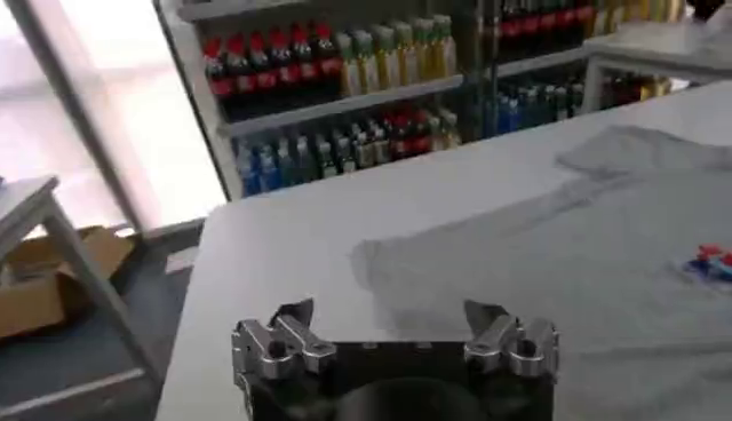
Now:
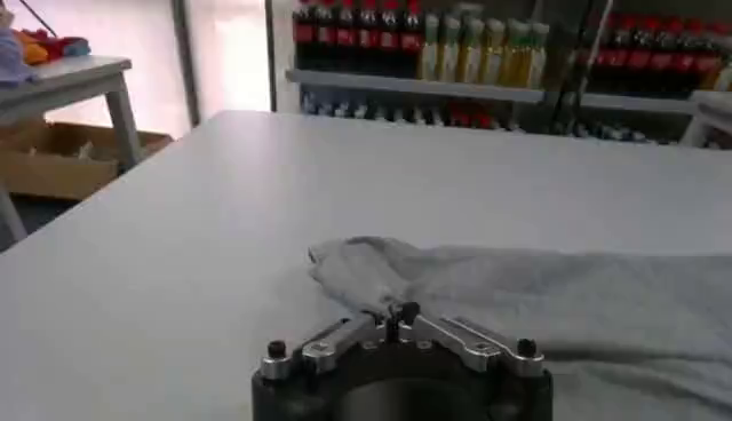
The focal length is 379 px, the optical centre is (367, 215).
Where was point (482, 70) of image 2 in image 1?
[402, 72]
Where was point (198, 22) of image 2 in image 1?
[88, 95]
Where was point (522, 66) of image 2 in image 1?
[436, 58]
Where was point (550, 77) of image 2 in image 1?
[464, 58]
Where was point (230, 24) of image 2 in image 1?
[128, 92]
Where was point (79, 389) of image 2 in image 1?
out of view
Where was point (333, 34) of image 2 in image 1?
[253, 80]
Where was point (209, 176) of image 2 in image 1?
[262, 299]
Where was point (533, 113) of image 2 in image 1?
[458, 94]
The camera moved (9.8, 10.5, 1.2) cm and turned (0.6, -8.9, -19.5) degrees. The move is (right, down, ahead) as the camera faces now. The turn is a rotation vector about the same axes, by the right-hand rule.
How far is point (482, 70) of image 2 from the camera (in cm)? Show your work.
Same point in image 1: (402, 72)
Lens distortion: small
Without the rotation = (402, 72) rotated by (-0.6, 8.9, 19.5) degrees = (509, 102)
Disparity in y = 102 - 70 = 32 px
Pixels from centre = 102 - 215 = -113 px
Depth = (focal length · move down - pixels from centre · move ahead) / disparity = (379 · 10.5 - (-113) · 1.2) / 32 = (3979.5 - (-135.6)) / 32 = 4115.1 / 32 = 128.6 cm
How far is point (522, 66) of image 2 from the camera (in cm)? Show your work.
Same point in image 1: (436, 58)
Lens distortion: small
Without the rotation = (436, 58) rotated by (-0.6, 8.9, 19.5) degrees = (549, 98)
Disparity in y = 98 - 66 = 32 px
Pixels from centre = 98 - 215 = -117 px
Depth = (focal length · move down - pixels from centre · move ahead) / disparity = (379 · 10.5 - (-117) · 1.2) / 32 = (3979.5 - (-140.4)) / 32 = 4119.9 / 32 = 128.7 cm
